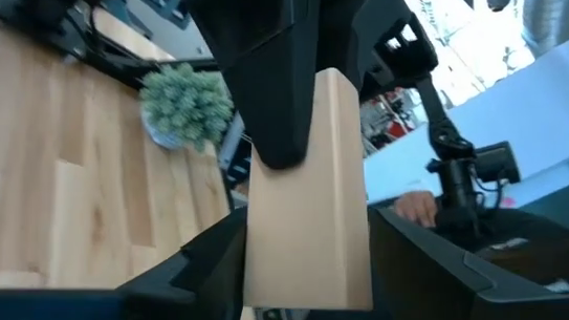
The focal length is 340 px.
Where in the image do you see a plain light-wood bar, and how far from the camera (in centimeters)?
[306, 215], 8.7 centimeters

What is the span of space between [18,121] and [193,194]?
27.3 cm

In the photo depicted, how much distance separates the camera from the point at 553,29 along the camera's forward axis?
3.419m

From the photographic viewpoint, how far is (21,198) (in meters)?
0.358

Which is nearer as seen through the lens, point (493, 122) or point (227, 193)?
point (227, 193)

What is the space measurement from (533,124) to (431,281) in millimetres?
4127

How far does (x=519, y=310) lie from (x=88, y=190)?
475 mm

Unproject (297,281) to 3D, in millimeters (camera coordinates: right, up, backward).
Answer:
(3, -29, -81)

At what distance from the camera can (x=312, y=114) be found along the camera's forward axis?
108mm

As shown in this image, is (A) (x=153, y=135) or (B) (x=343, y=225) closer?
(B) (x=343, y=225)

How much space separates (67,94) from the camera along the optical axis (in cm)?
48.6

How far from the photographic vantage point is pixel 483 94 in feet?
11.973

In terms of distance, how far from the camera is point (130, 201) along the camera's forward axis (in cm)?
47.6

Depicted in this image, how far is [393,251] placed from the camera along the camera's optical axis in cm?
9.0

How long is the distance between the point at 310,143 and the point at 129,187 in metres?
0.450

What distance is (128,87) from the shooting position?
0.608 metres

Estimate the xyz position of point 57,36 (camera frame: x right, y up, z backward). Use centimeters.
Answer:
(-33.4, 18.2, -49.9)
